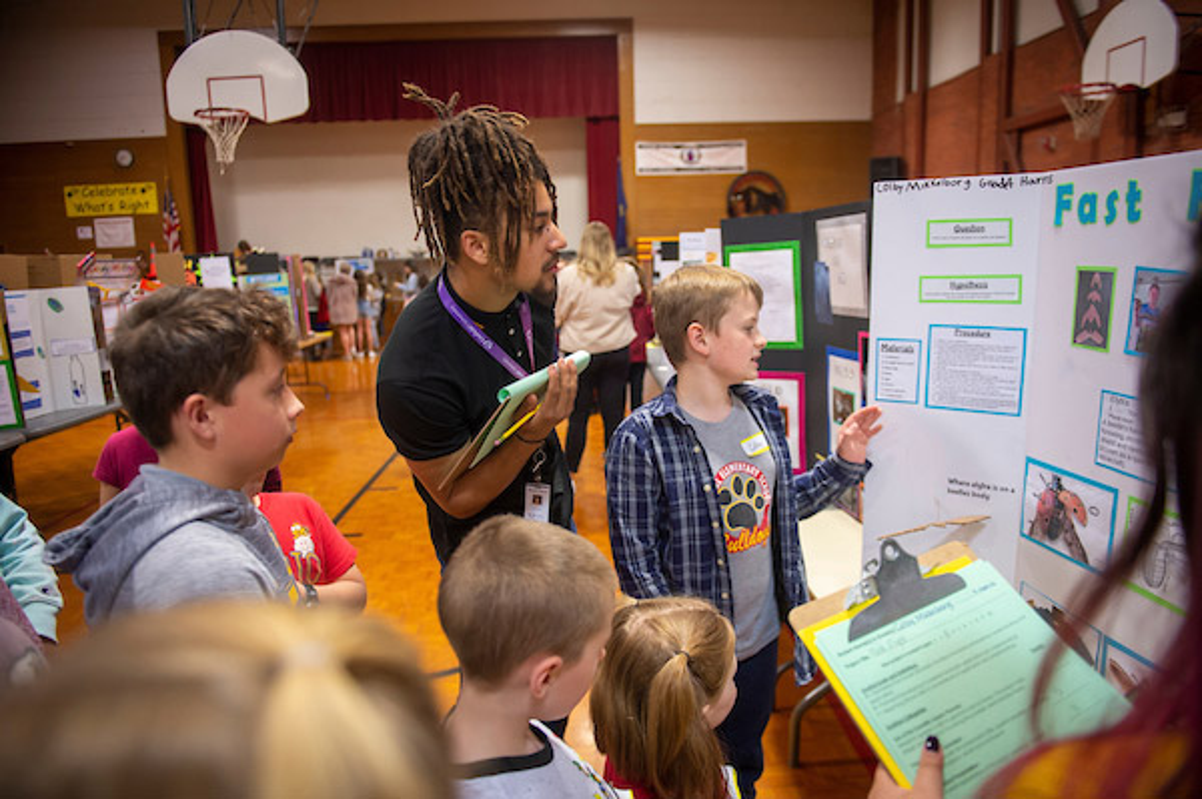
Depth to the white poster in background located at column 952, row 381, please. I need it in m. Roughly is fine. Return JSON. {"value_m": 1.6}
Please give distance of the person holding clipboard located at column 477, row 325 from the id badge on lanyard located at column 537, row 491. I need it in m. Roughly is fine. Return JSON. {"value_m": 0.3}
